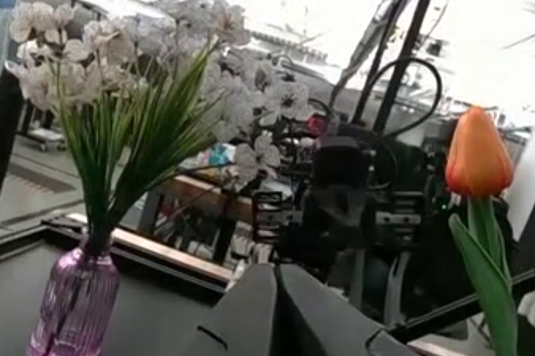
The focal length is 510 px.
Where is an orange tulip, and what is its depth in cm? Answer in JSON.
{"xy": [480, 171], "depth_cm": 25.0}
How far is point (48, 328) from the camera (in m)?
0.43
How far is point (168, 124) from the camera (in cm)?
39.2
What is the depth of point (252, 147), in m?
0.38
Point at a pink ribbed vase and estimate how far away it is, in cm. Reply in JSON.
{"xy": [79, 298], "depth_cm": 43.1}
